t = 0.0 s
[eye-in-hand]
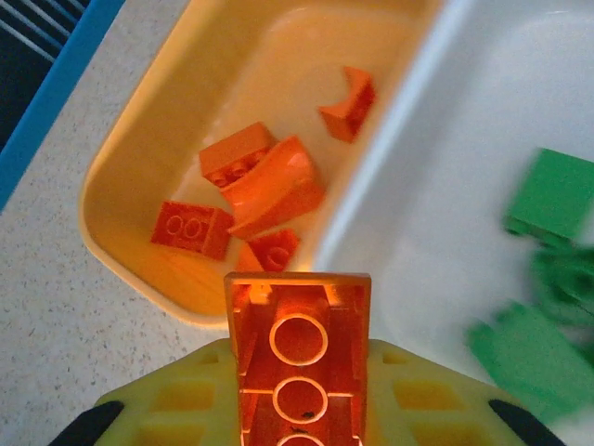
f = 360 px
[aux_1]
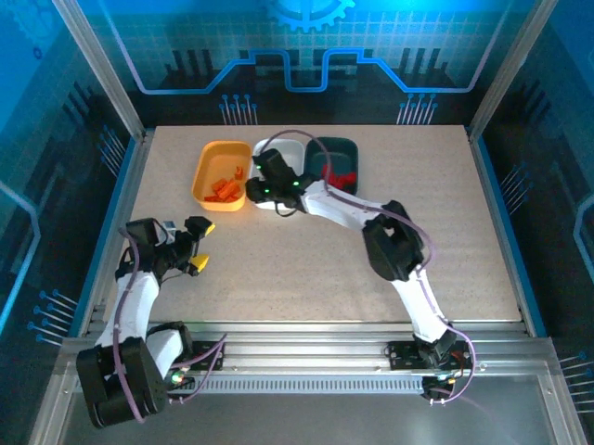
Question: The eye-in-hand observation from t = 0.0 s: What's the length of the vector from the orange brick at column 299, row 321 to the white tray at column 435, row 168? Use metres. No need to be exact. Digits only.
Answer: 0.15

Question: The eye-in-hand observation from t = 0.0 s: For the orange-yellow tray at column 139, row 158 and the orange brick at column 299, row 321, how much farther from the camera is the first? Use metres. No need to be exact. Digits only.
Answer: 0.16

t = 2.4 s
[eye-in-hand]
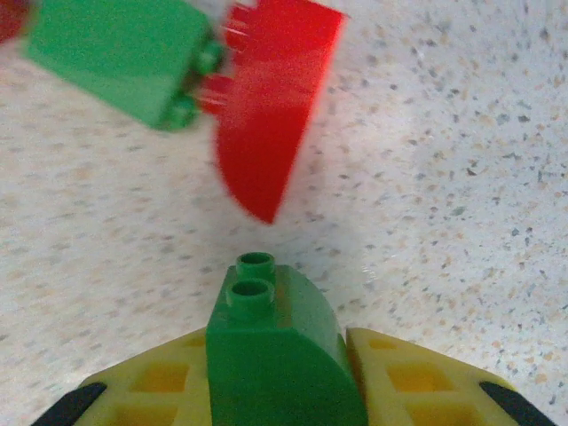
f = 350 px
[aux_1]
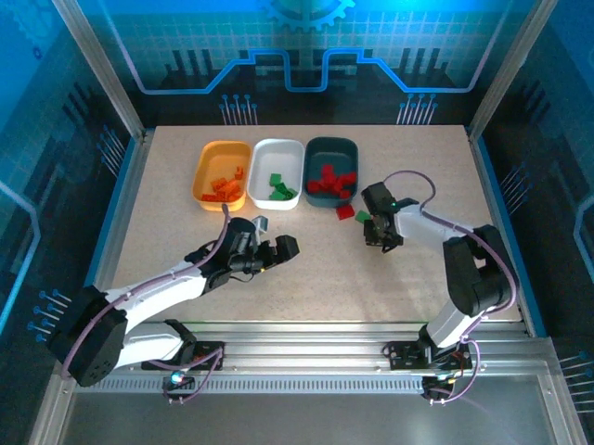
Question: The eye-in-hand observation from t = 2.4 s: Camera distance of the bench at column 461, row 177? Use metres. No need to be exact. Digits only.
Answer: 0.11

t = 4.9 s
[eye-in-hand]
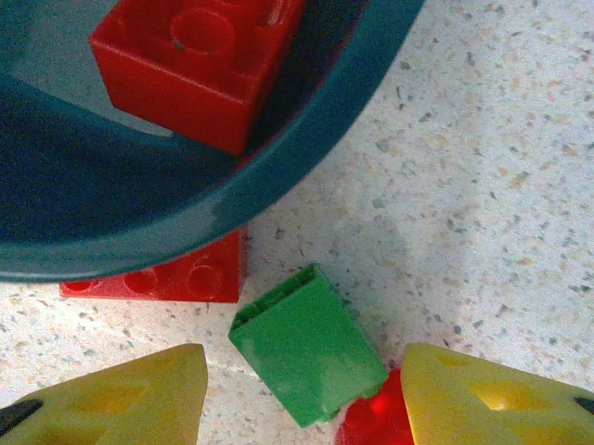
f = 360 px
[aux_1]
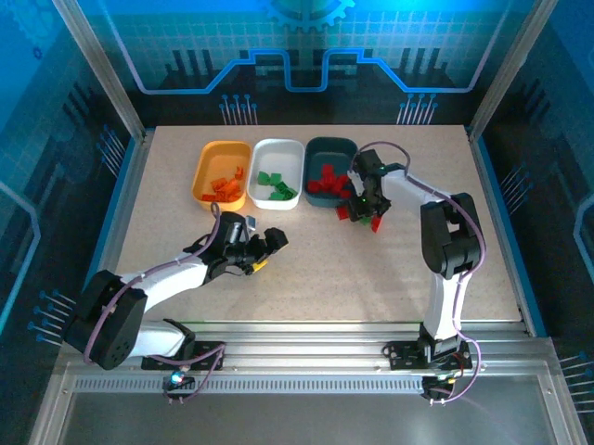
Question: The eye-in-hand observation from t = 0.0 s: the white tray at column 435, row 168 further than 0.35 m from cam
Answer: No.

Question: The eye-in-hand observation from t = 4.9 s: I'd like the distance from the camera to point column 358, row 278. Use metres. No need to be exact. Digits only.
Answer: 0.12

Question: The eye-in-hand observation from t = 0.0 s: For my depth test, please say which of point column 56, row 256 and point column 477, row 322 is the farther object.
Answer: point column 56, row 256

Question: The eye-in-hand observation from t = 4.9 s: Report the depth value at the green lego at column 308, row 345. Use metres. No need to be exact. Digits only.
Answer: 0.10

